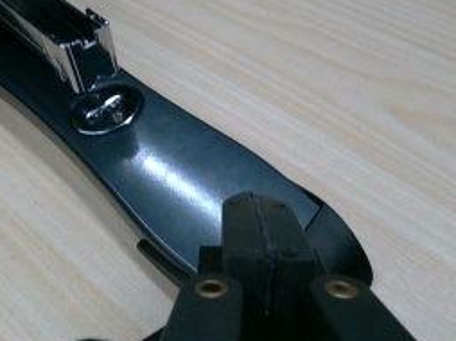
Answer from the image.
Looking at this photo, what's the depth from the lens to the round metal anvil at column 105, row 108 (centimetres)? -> About 14.3 centimetres from the camera.
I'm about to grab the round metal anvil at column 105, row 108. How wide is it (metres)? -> Just about 0.025 metres.
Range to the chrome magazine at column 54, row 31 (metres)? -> Roughly 0.122 metres.
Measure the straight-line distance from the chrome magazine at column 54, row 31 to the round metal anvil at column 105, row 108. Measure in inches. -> approx 1.2 inches
